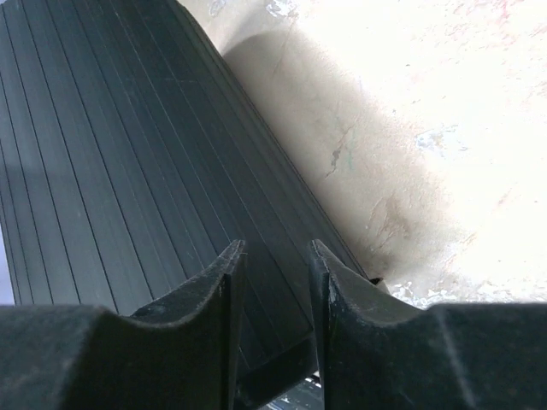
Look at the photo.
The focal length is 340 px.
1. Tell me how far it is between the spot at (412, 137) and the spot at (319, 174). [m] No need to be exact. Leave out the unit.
0.08
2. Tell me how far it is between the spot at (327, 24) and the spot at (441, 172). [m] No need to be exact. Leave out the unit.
0.14
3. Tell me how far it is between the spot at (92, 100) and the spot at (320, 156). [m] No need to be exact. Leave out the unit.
0.17
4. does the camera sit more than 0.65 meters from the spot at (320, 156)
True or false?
False.
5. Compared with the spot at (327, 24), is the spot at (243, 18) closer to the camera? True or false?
False.
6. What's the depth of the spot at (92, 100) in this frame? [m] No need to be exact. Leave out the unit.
0.21
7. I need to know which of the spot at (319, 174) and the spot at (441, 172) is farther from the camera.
spot at (319, 174)
